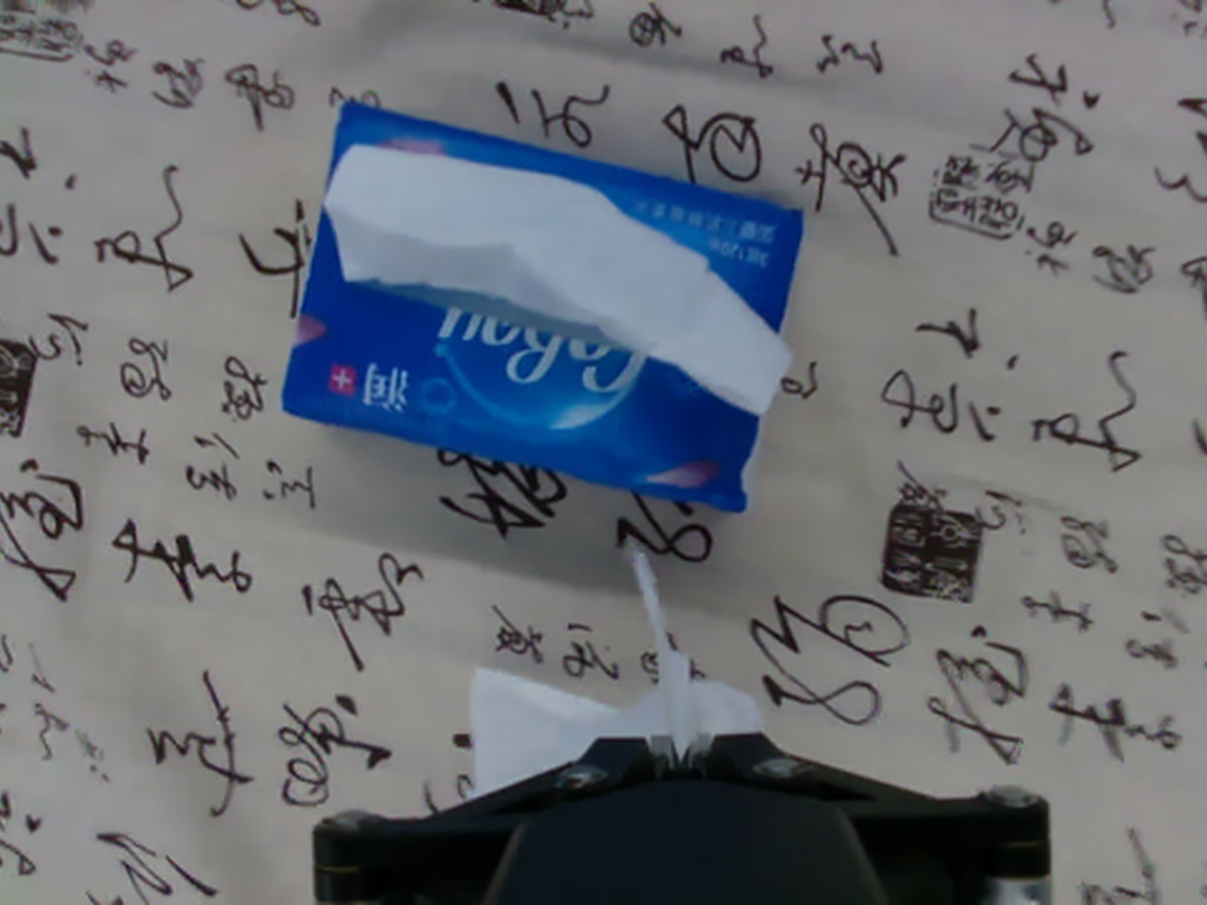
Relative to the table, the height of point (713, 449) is 4.5 cm.
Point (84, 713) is 0.0 cm above the table.
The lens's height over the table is 37.2 cm.
